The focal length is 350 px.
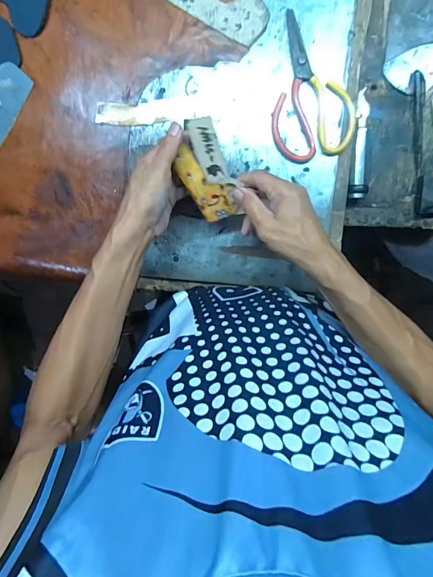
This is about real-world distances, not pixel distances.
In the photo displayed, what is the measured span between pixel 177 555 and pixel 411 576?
0.11m

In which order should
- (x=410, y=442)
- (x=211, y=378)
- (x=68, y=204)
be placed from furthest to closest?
(x=68, y=204) > (x=211, y=378) > (x=410, y=442)

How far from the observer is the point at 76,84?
42.3 centimetres

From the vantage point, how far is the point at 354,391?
293mm

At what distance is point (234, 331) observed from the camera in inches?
13.78

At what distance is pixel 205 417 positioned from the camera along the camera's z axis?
10.58 inches

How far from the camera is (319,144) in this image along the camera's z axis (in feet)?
1.42

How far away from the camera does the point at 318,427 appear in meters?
0.25

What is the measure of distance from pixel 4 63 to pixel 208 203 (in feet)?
1.10

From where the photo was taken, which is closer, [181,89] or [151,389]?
[151,389]

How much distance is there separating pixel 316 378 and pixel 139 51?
1.440 ft

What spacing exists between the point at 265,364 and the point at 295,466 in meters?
0.09

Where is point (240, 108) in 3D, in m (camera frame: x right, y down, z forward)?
(0.031, -0.239, 0.430)

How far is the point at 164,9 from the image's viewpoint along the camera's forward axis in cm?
39.7

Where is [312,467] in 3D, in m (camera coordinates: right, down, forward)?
(0.058, 0.106, 0.229)

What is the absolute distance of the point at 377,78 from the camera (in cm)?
43.7

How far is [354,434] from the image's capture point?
25.2 centimetres

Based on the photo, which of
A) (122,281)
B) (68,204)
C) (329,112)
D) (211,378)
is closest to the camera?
(211,378)

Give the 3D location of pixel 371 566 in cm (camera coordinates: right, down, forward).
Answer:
(7.1, 12.6, 18.1)

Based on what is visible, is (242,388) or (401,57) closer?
(242,388)

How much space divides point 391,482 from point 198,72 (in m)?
0.46

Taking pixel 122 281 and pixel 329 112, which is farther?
pixel 329 112

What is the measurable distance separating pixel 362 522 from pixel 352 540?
0.01 m
